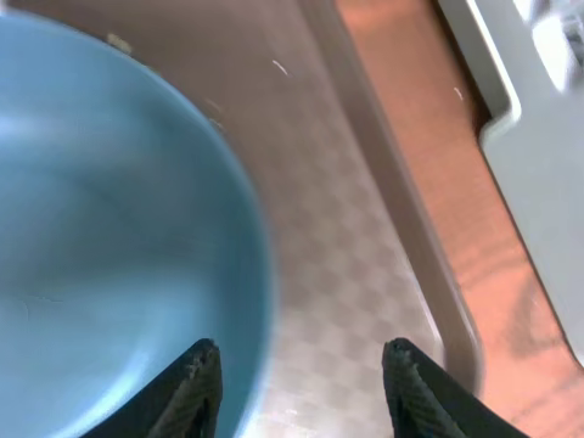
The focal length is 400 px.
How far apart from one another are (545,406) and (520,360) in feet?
0.101

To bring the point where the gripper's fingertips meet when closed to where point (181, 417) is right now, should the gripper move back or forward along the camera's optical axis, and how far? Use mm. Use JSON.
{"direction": "back", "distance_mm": 23}

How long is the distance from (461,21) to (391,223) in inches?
5.41

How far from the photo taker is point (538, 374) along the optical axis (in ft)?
0.751

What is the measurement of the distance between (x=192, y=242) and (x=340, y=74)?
0.416 ft

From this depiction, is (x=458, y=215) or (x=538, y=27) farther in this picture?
(x=458, y=215)

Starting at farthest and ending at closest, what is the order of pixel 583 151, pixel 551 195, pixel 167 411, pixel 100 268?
pixel 551 195, pixel 583 151, pixel 100 268, pixel 167 411

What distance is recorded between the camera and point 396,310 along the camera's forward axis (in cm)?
20.9

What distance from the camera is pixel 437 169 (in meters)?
0.236

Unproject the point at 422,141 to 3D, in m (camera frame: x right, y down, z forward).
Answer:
(0.079, -0.047, 0.236)

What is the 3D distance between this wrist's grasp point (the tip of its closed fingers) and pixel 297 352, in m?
0.101

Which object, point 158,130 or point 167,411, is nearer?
point 167,411

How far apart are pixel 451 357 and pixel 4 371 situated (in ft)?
0.683

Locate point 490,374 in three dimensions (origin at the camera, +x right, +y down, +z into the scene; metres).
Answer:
(0.113, 0.088, 0.221)

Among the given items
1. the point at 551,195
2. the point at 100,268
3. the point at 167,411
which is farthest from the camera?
the point at 551,195

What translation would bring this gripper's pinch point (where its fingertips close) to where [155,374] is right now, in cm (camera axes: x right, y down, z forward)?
(-6.0, 3.3, 7.5)

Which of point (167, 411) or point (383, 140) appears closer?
point (167, 411)

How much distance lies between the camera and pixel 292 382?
18.8 cm

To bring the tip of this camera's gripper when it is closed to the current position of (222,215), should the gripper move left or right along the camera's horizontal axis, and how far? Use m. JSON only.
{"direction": "left", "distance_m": 0.032}

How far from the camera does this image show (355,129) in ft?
0.729

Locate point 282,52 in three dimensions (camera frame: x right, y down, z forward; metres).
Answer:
(-0.005, -0.092, 0.220)

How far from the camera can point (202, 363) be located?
0.085 metres

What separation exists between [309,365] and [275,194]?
8.6 cm

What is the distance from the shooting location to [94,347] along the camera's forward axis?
167 mm

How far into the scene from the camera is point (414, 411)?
72mm

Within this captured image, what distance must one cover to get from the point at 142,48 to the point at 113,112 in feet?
0.152

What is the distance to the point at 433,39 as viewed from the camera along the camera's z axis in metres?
0.254
